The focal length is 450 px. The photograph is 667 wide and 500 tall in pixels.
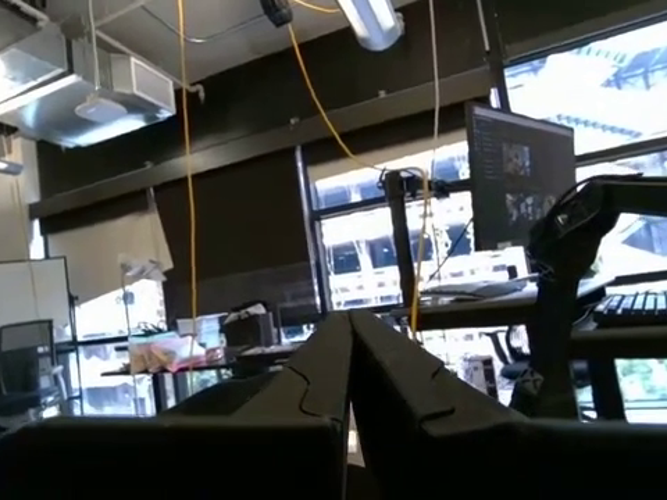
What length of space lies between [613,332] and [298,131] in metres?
2.79

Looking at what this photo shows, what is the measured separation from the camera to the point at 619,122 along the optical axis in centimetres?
305.5

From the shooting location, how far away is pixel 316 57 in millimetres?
3398

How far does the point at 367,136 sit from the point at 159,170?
5.790 feet

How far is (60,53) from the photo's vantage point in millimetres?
2889

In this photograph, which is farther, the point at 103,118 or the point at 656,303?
the point at 103,118

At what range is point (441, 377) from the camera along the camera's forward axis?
71mm

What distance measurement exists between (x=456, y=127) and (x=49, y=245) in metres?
3.70

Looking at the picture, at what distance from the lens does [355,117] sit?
328.6 centimetres

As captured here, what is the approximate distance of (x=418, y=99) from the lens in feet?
10.41

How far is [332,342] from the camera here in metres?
0.09

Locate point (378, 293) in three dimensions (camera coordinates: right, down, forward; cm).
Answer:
(31.6, 31.7, 328.4)

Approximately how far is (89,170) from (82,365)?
175.6cm

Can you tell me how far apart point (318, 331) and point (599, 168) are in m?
3.46

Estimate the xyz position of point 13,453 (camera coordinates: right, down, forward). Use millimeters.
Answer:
(-26, 17, 34)

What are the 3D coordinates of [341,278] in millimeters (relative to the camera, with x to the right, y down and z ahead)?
(47, 212, 3356)

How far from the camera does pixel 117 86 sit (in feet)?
10.55

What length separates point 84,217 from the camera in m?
3.92

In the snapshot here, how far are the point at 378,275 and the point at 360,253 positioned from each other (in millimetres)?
209

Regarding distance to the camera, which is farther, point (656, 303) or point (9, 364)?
point (9, 364)

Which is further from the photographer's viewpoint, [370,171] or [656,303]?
[370,171]
